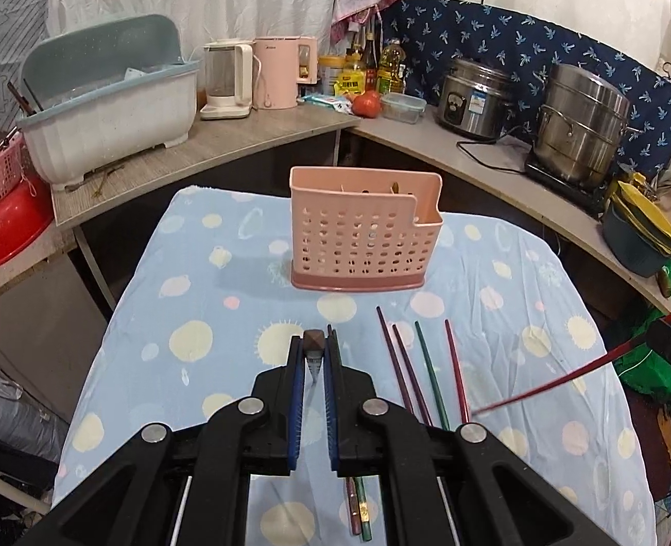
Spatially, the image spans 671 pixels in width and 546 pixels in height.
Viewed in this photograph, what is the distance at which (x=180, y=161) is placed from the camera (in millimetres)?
551

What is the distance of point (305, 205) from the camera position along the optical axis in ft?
1.12

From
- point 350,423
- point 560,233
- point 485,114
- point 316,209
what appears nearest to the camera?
point 350,423

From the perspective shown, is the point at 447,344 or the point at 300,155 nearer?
the point at 447,344

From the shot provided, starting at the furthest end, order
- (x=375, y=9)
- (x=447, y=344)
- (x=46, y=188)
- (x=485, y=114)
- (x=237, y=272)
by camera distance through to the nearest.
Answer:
(x=375, y=9) > (x=485, y=114) > (x=46, y=188) > (x=237, y=272) > (x=447, y=344)

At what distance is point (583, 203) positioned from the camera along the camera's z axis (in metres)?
0.69

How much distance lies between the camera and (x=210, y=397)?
29.0 centimetres

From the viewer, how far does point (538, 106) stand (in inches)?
36.87

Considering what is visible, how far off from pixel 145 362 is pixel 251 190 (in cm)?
94.4

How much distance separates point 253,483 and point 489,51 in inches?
56.62

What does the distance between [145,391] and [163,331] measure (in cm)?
8.1

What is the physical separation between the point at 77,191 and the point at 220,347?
0.46m

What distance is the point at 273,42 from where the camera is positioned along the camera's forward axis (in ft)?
2.35

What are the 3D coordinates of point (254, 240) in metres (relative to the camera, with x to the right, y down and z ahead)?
(-0.125, -0.050, 0.479)

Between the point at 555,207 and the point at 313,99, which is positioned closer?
the point at 555,207

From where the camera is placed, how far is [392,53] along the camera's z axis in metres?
0.97

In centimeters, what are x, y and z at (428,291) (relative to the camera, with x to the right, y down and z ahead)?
(13.1, 2.6, 43.6)

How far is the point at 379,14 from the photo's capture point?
3.440ft

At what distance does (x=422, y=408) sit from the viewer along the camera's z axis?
1.005 feet

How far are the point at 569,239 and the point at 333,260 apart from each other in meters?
0.59

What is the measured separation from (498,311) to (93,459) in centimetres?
53.4

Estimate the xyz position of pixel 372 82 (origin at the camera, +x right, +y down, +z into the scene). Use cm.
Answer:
(15.7, -74.4, 108.1)

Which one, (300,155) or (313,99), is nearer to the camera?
(313,99)
